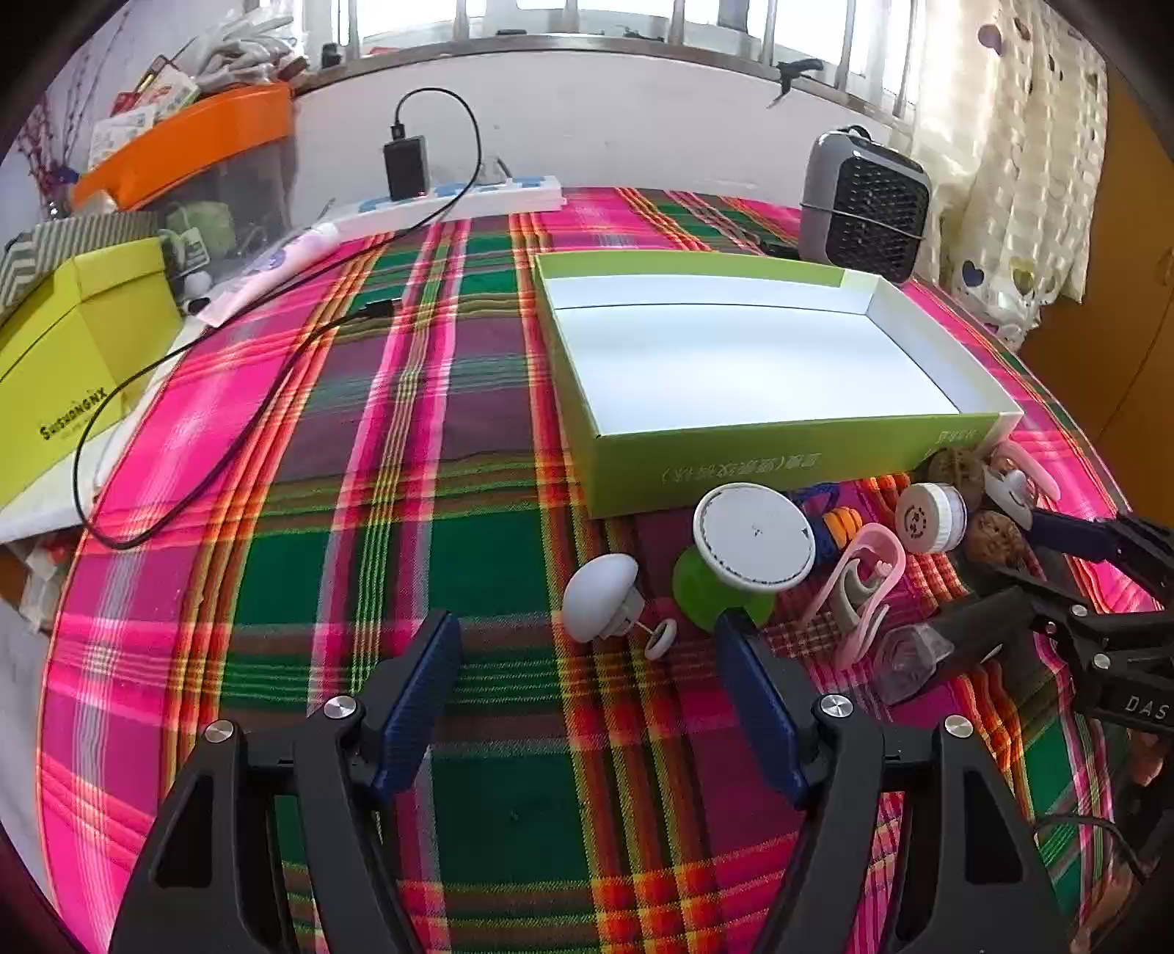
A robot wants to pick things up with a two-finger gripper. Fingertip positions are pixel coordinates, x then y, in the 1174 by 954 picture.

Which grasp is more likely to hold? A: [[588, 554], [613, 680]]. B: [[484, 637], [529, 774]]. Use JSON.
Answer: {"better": "A", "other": "misses"}

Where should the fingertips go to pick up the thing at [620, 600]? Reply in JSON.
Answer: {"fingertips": [[579, 555], [626, 676]]}

